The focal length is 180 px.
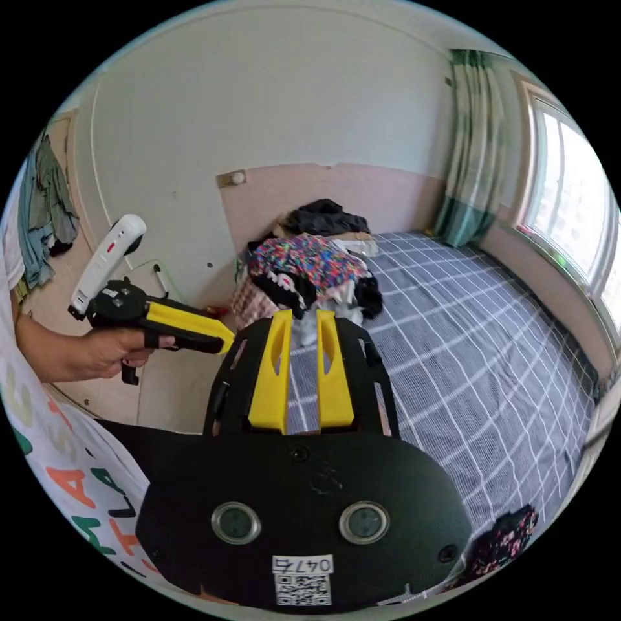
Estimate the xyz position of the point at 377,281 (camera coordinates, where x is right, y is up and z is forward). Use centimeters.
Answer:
(31.9, 15.9, 84.9)

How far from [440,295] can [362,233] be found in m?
0.529

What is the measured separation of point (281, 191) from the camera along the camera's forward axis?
3.068 feet

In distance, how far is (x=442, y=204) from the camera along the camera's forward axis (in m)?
1.223

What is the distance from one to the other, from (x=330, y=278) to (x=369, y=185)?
0.917 m

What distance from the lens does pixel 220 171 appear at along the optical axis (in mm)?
745

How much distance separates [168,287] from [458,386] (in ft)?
5.705

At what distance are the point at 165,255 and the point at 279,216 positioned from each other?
32.63 inches

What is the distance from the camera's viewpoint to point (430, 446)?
35.9cm

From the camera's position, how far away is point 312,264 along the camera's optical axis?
63.5cm

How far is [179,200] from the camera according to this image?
2.513 feet

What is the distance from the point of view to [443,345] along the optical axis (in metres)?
0.579

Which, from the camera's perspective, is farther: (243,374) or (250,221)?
(250,221)

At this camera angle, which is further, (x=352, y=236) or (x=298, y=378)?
(x=352, y=236)

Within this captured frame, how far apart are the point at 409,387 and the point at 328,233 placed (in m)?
0.788

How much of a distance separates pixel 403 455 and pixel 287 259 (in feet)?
2.128

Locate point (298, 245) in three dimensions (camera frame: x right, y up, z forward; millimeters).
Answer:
(-57, 272, 695)

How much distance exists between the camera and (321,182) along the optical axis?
3.127ft

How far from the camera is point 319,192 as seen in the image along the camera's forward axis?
999mm

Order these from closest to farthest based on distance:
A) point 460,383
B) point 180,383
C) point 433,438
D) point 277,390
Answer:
1. point 277,390
2. point 433,438
3. point 460,383
4. point 180,383

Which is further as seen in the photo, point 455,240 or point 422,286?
point 455,240

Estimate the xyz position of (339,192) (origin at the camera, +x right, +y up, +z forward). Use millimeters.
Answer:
(175, 793, 1027)

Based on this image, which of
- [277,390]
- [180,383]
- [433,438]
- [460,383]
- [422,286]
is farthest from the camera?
[180,383]
